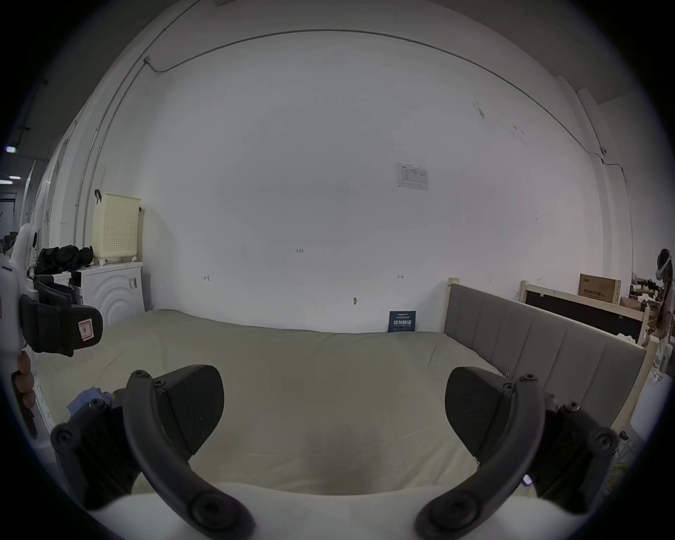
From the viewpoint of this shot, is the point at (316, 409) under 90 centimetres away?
yep

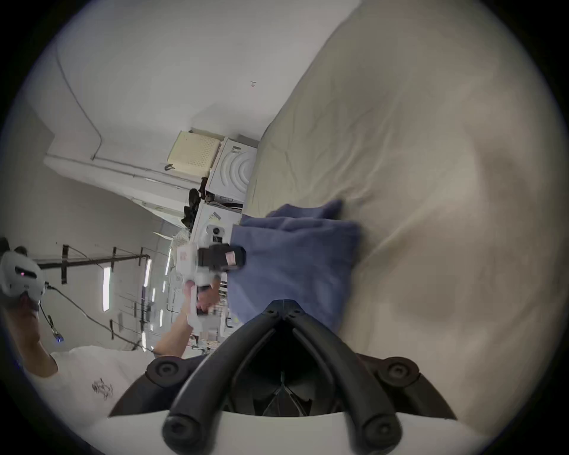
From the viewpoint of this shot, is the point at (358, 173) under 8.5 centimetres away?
nope

